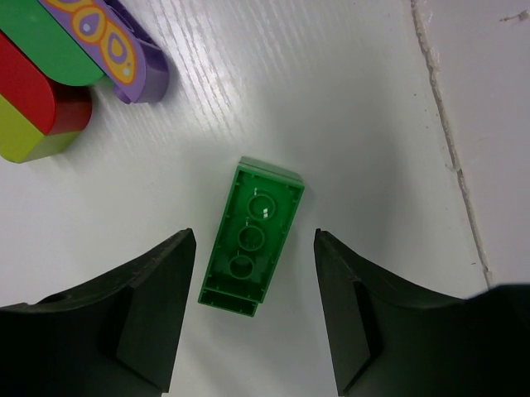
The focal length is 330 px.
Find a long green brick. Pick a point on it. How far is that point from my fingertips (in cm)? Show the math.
Where the fingertips would meet: pixel (253, 239), depth ≈ 14.9 cm
Long green brick: pixel (266, 192), depth ≈ 14.7 cm
Ahead = object depth - fingertip depth = 14.7 - 14.9 = -0.2 cm
Right of the fingertips ≈ 0.6 cm
Down from the fingertips ≈ -2.1 cm
Straight-line distance = √(ahead² + right² + down²) = √((-0.2)² + 0.6² + (-2.1)²) = 2.2 cm
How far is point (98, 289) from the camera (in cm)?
8.3
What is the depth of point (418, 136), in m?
0.170
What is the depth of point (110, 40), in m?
0.127
